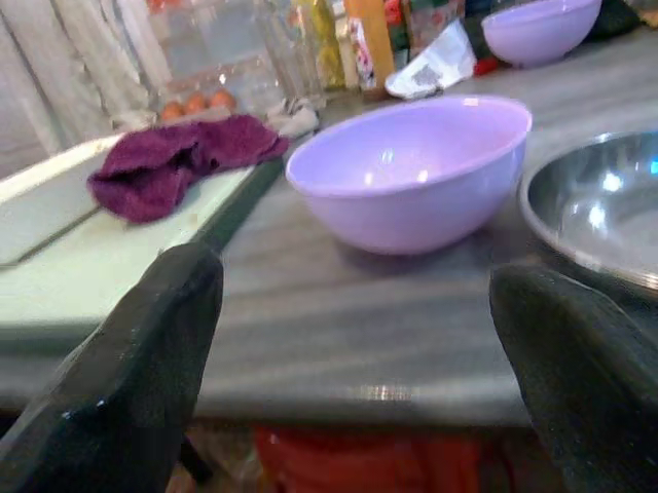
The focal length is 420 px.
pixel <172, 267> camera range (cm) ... 8.3
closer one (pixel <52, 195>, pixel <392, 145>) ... pixel <392, 145>
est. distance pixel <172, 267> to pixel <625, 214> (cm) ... 23.6
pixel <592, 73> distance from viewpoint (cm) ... 45.8
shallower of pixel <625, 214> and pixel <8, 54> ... pixel <625, 214>
